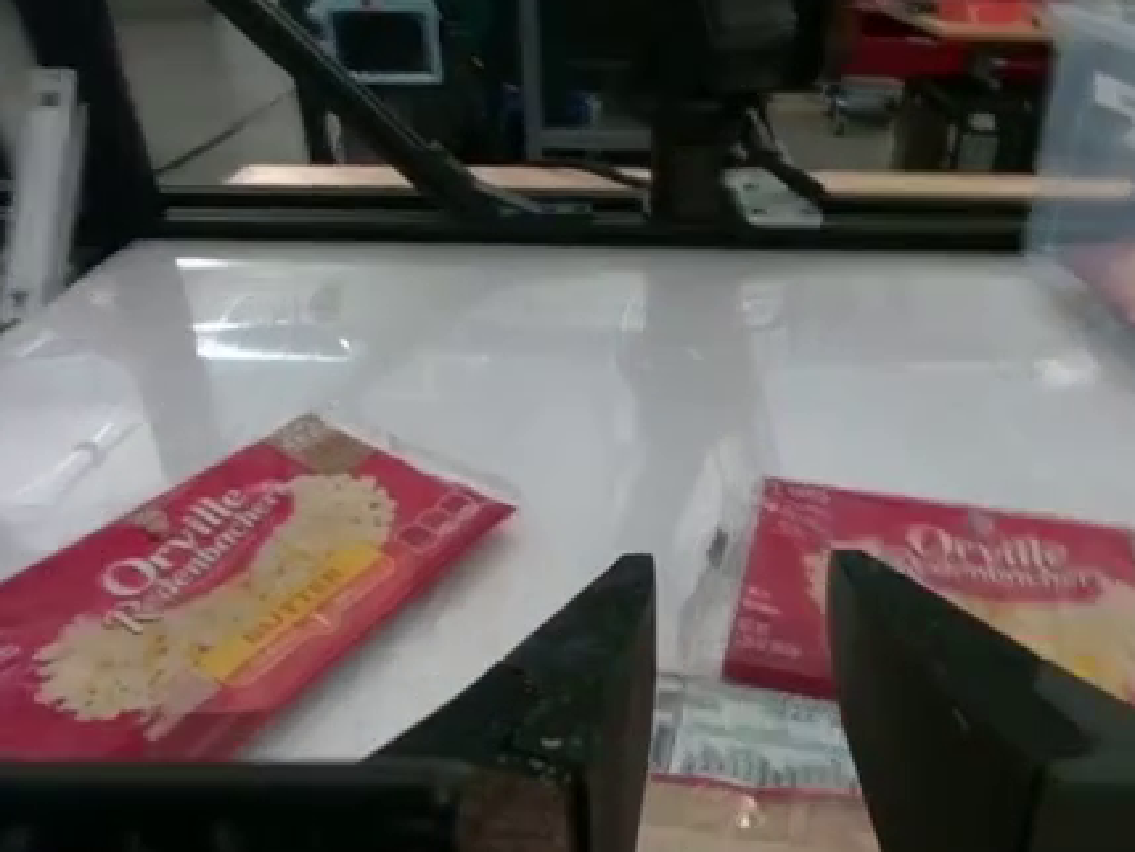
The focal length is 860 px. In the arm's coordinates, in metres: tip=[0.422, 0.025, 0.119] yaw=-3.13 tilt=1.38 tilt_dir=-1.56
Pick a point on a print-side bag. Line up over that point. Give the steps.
Print-side bag: pixel (731, 736)
Going straight down, the gripper lands: below the image
Error right in the image ≈ 0.009 m
Error up in the image ≈ 0.067 m
Image right, in the arm's axes = (cos(yaw), sin(yaw)) = (cos(-3.13), sin(-3.13)) = (-1.000, -0.012)
Image up, in the arm's axes = (-sin(yaw), cos(yaw)) = (0.012, -1.000)
Move = error right · image right + error up · image up = 0.009 · (-1.000, -0.012) + 0.067 · (0.012, -1.000) = (-0.008, -0.067) m
New position = tip + move = (0.422, 0.025) + (-0.008, -0.067) = (0.414, -0.042) m
Distance to move = √((-0.008)² + (-0.067)²) = 0.067 m
Lined up to begin with (within 0.02 m)? 0.067 ≥ 0.02, so no
